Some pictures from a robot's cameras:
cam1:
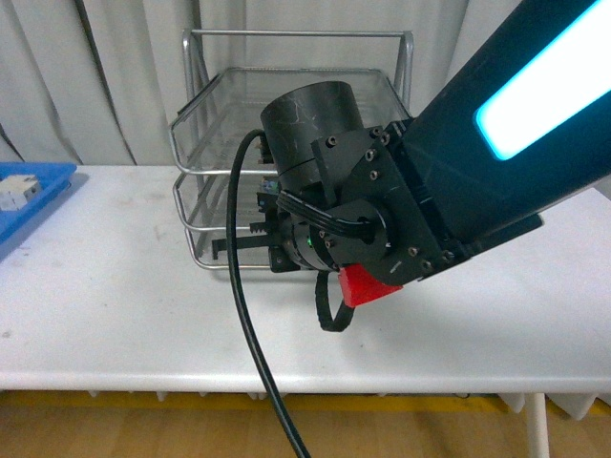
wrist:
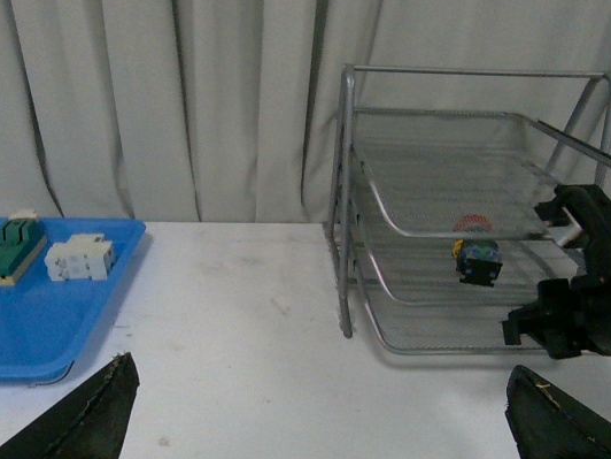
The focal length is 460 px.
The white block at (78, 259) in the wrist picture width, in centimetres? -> 8
